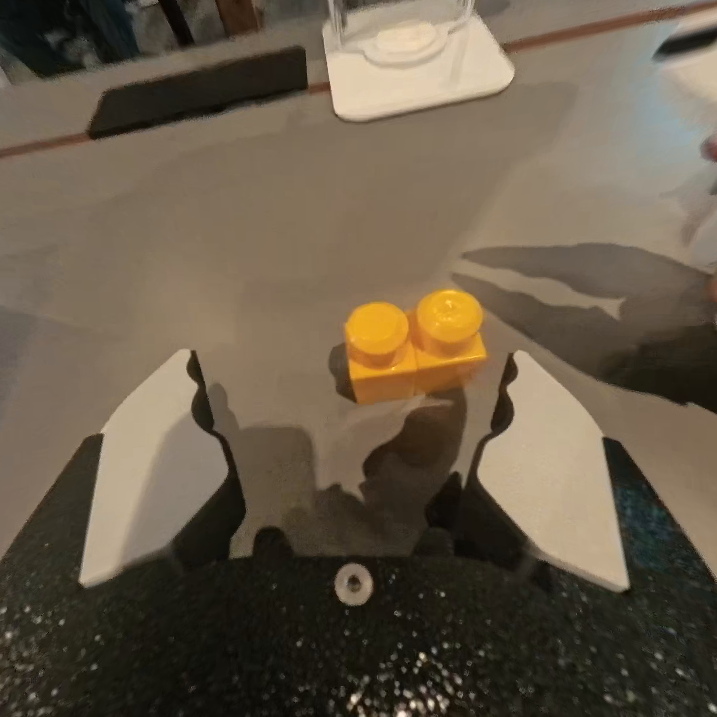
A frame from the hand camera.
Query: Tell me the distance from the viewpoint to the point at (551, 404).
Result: Roughly 9cm
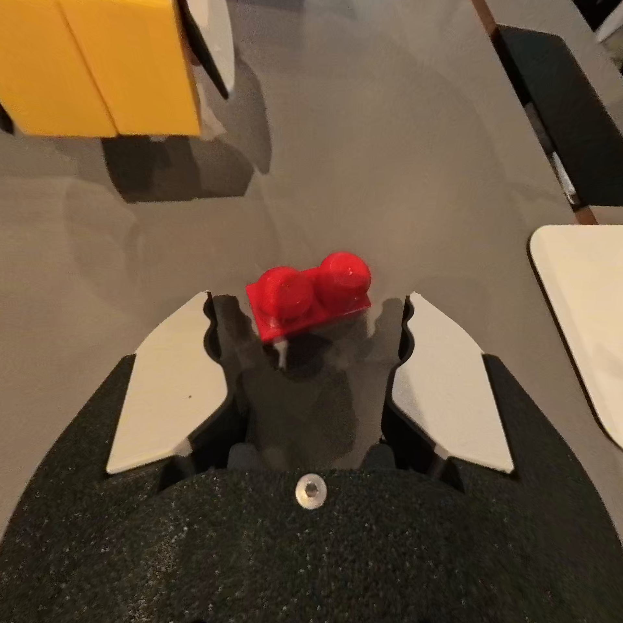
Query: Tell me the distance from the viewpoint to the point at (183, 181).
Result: Roughly 17cm
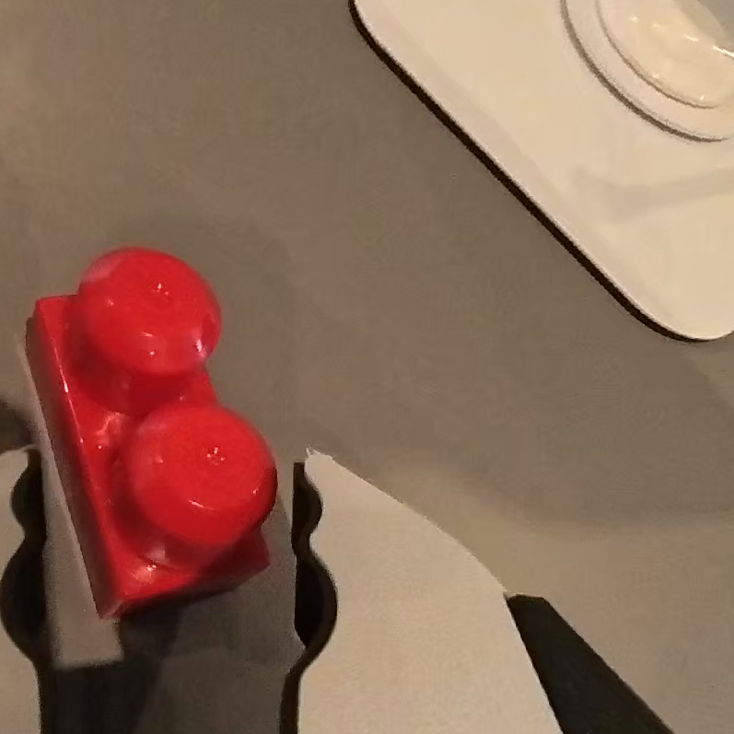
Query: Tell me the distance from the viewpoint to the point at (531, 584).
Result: Roughly 19cm
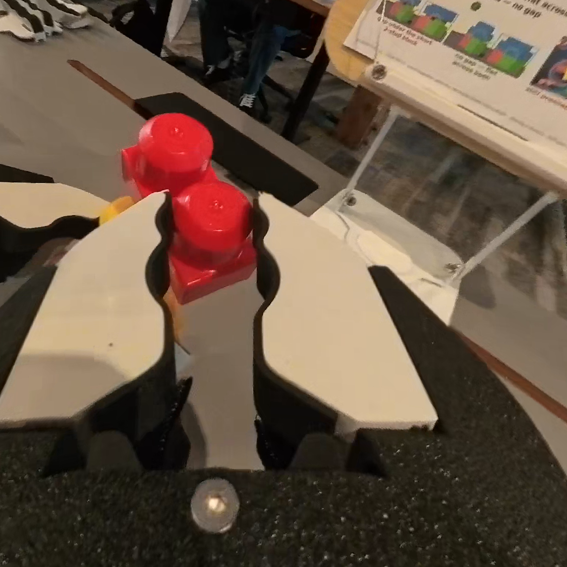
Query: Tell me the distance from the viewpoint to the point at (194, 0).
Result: Roughly 323cm
